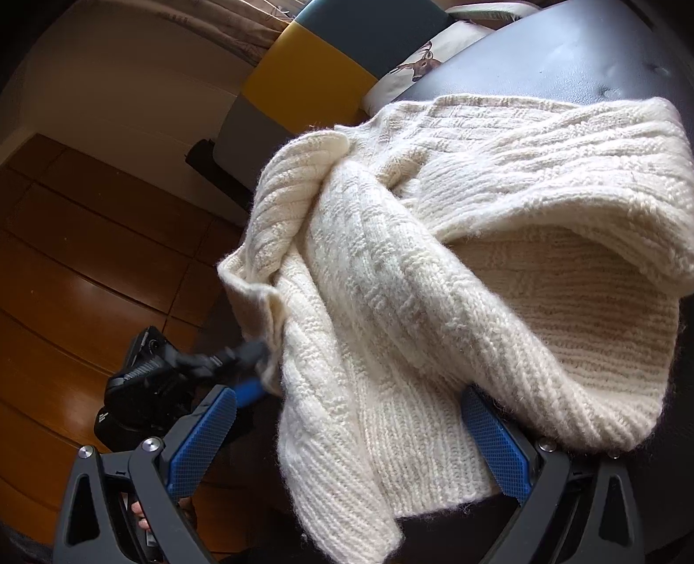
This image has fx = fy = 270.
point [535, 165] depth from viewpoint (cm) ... 11
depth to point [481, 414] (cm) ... 9
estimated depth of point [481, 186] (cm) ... 13
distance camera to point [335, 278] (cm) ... 20
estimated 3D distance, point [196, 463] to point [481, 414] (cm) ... 11
